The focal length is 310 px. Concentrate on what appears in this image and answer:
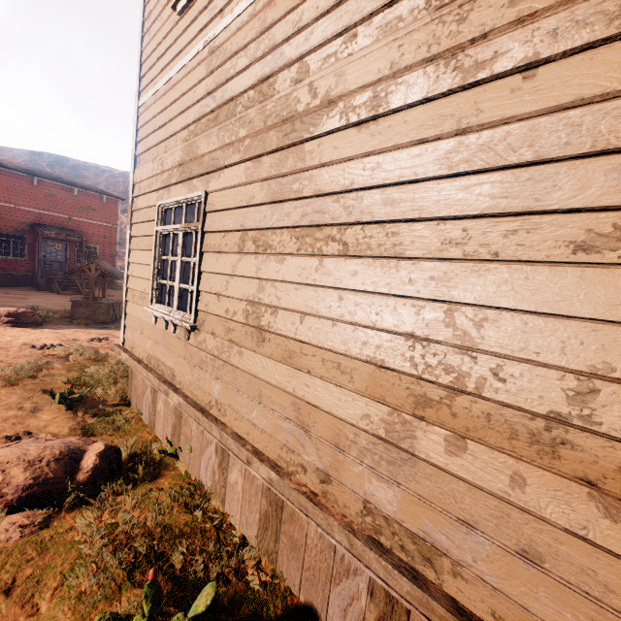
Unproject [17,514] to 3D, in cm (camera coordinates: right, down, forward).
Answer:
(-272, 190, 288)

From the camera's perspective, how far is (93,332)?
34.3 feet

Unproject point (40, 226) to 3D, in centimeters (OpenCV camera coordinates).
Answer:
(-1666, -517, 1914)

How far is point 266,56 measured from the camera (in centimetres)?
271

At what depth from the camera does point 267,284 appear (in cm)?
264

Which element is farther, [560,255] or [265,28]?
[265,28]

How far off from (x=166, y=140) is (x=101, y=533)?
4545mm

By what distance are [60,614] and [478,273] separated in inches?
138

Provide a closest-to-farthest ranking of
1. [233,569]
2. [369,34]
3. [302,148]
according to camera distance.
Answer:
[369,34], [302,148], [233,569]

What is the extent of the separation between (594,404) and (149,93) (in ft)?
20.0

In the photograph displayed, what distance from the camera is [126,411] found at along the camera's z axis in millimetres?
5113

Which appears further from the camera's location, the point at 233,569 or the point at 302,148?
the point at 233,569

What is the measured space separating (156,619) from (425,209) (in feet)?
10.8

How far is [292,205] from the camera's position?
2.44 m

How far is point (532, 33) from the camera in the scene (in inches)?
53.7

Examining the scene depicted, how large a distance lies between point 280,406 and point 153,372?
2627 millimetres

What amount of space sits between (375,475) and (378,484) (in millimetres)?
48

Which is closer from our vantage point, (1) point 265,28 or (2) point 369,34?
(2) point 369,34

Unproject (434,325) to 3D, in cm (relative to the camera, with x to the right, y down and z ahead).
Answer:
(65, 8, 164)

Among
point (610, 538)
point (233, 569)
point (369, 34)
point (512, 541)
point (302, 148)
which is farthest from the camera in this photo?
point (233, 569)

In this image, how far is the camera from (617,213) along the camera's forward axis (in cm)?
117

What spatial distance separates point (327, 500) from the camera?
2.13m

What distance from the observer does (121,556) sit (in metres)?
2.63
